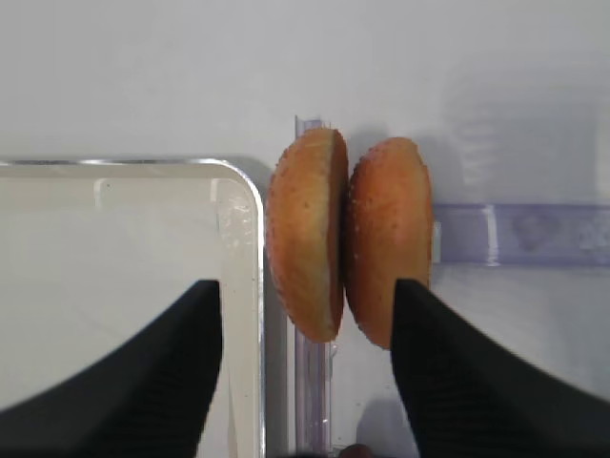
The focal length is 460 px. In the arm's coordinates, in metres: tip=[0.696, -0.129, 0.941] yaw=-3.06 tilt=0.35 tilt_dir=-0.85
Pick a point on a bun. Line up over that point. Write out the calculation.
Bun: pixel (306, 197)
Where the gripper would land: (332, 273)
Offset right in the picture ≈ -0.010 m
Offset up in the picture ≈ 0.027 m
Picture right, in the arm's axes = (cos(yaw), sin(yaw)) = (cos(-3.06), sin(-3.06)) = (-0.997, -0.082)
Picture up, in the arm's axes = (-sin(yaw), cos(yaw)) = (0.082, -0.997)
Move = offset right × picture right + offset up × picture up = -0.010 × (-0.997, -0.082) + 0.027 × (0.082, -0.997) = (0.012, -0.026) m
New position = tip + move = (0.696, -0.129) + (0.012, -0.026) = (0.708, -0.155) m
Distance to move = √(0.012² + (-0.026)²) = 0.029 m
Already lined up (within 0.02 m)? 0.029 ≥ 0.02, so no
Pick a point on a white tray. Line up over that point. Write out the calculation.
White tray: pixel (105, 240)
Where the gripper would land: (332, 273)
Offset right in the picture ≈ -0.161 m
Offset up in the picture ≈ -0.010 m (measured parallel to the ground, though from here the point appears above the landing spot)
Picture right, in the arm's axes = (cos(yaw), sin(yaw)) = (cos(-3.06), sin(-3.06)) = (-0.997, -0.082)
Picture up, in the arm's axes = (-sin(yaw), cos(yaw)) = (0.082, -0.997)
Move = offset right × picture right + offset up × picture up = -0.161 × (-0.997, -0.082) + (-0.010) × (0.082, -0.997) = (0.160, 0.023) m
New position = tip + move = (0.696, -0.129) + (0.160, 0.023) = (0.856, -0.106) m
Distance to move = √(0.160² + 0.023²) = 0.162 m
Already lined up (within 0.02 m)? 0.162 ≥ 0.02, so no
